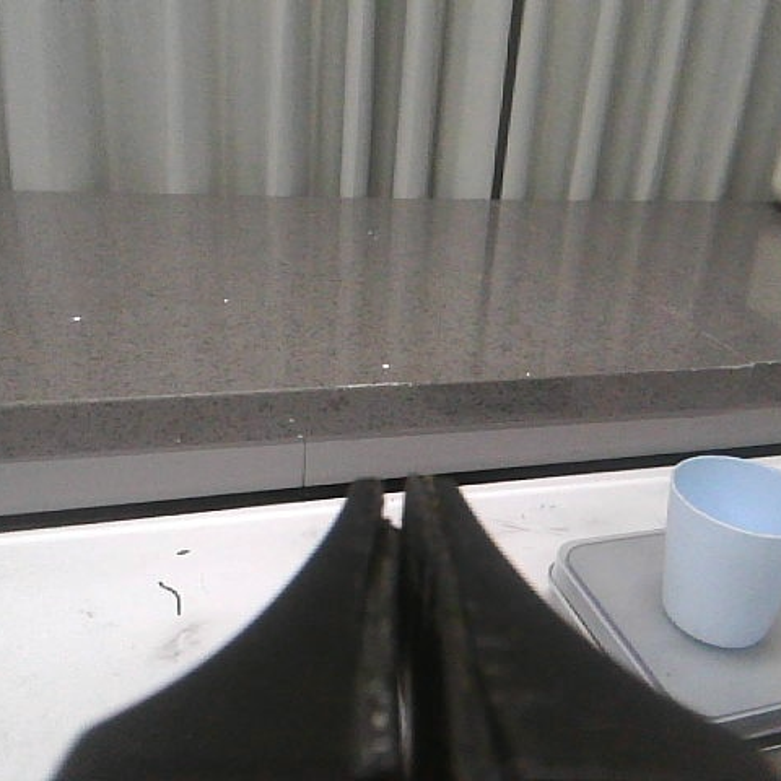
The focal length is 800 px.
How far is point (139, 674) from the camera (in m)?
0.439
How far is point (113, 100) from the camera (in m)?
1.083
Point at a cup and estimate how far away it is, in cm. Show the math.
Pixel: (711, 593)
Edge pixels: (717, 644), (753, 462)
Size in pixels = sqrt((753 - 717)^2 + (644 - 462)^2) = 186 px
True size: about 10.1 cm
Depth = focal length * true size / size in pixels = 800 * 10.1 / 186 = 43.4 cm
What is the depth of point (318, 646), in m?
0.074
